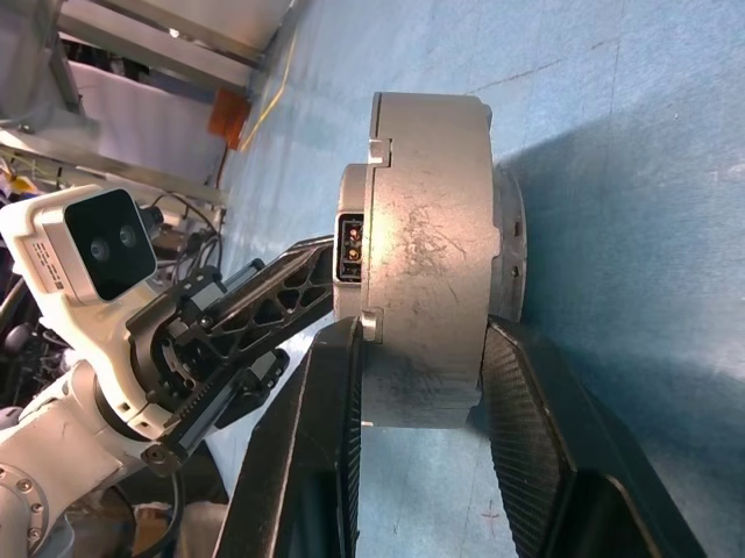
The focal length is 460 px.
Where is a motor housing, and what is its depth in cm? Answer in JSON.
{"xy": [426, 301], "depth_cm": 9.1}
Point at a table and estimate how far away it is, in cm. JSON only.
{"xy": [140, 35], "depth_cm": 88.9}
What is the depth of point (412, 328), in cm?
9.2
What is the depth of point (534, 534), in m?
0.068
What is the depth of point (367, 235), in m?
0.092
